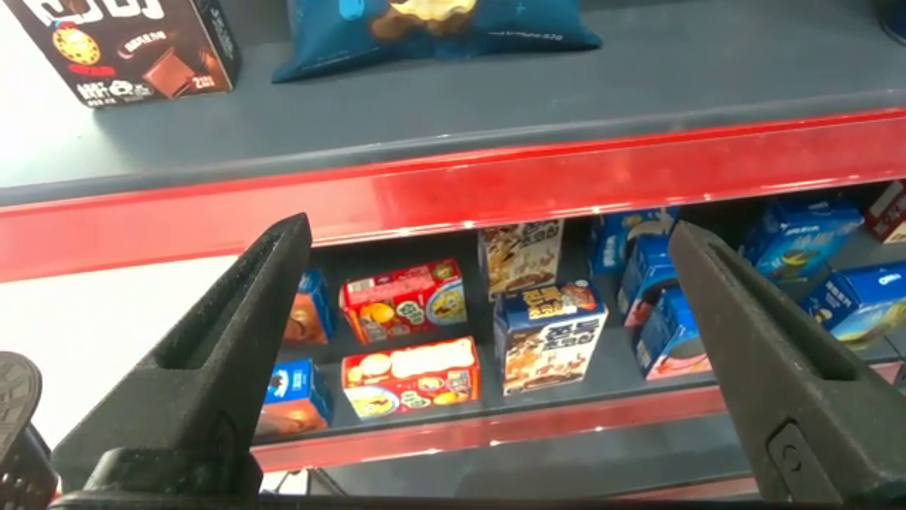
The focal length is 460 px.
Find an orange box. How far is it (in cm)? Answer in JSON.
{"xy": [416, 377], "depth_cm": 52.6}
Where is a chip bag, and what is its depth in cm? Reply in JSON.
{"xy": [354, 34], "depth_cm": 25.8}
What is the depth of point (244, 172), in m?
0.245
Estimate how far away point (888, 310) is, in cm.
51.8
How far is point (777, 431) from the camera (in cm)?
8.4
